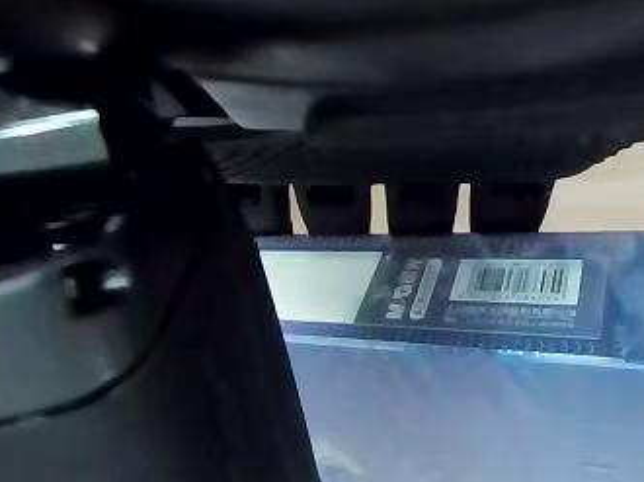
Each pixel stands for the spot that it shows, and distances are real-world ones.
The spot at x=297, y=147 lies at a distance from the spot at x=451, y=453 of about 65 millimetres.
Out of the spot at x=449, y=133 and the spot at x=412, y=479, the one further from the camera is the spot at x=412, y=479.
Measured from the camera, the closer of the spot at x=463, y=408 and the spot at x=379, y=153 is the spot at x=379, y=153.
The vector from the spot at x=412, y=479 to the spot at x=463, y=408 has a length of 22 millimetres.
